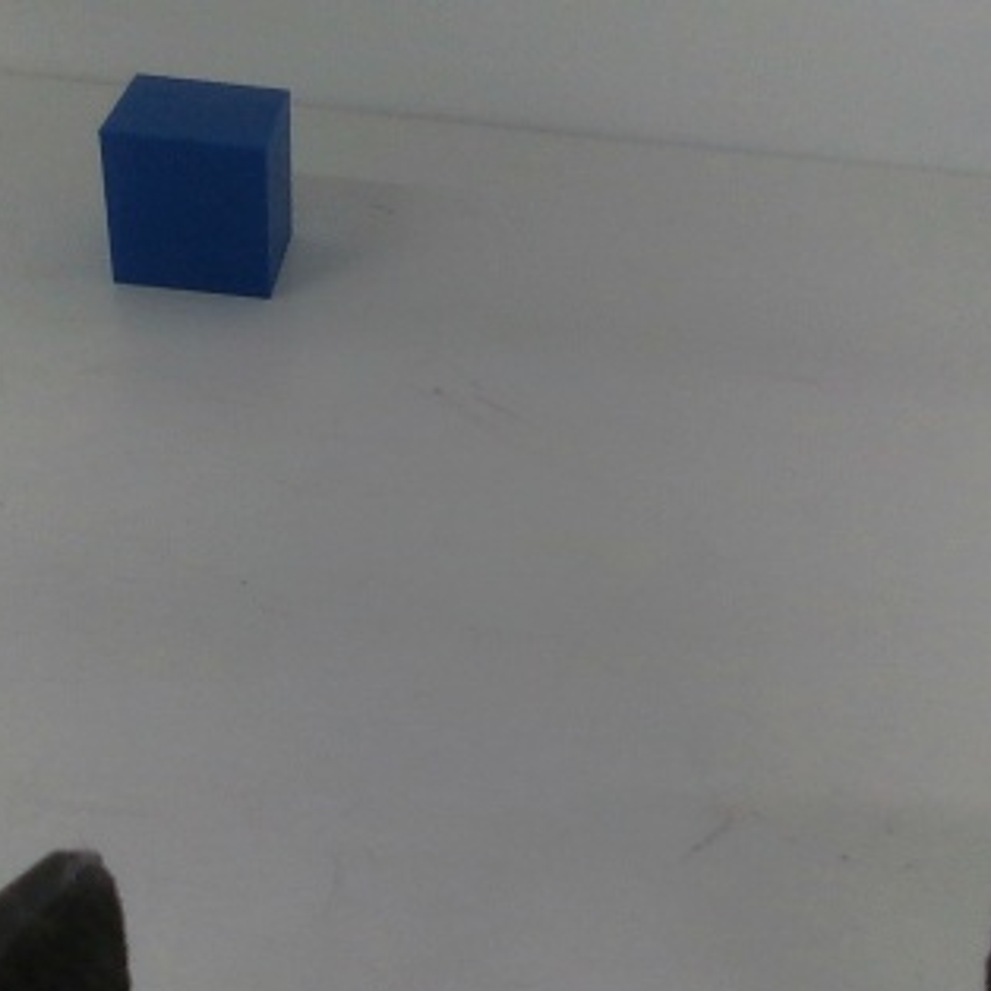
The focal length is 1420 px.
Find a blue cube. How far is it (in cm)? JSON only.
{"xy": [197, 137], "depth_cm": 44.0}
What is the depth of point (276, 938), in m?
0.276
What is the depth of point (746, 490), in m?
0.414
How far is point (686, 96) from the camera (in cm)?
59.8
